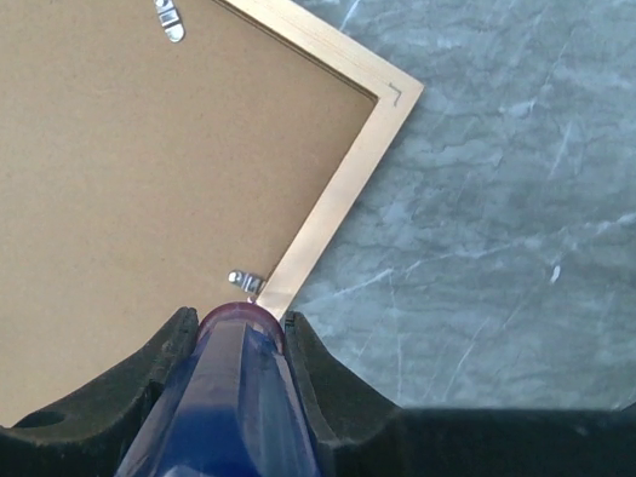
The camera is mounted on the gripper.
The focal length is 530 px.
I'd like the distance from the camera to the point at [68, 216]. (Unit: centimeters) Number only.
24.0
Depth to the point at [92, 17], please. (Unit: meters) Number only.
0.232
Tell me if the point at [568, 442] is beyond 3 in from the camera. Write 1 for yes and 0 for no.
0
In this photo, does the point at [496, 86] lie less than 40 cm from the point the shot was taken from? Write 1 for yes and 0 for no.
1
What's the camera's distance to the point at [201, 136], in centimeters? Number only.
24.3
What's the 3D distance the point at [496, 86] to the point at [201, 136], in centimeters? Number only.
14.3
